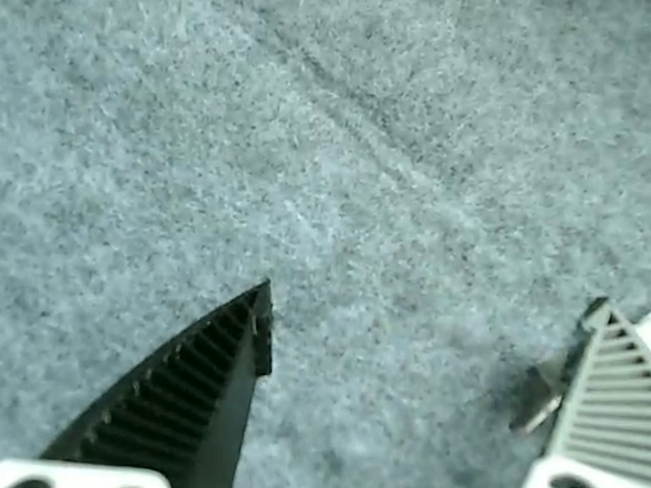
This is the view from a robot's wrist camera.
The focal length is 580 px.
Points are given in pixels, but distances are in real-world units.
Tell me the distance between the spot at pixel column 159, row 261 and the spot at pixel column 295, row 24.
6.2 centimeters

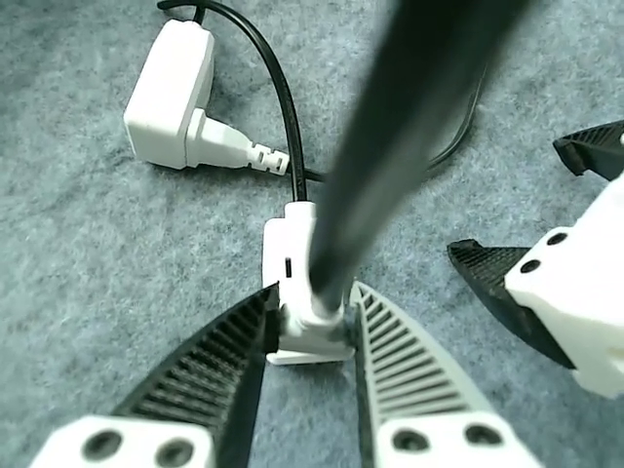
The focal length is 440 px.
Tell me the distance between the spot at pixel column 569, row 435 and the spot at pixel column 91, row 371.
16.9 centimeters

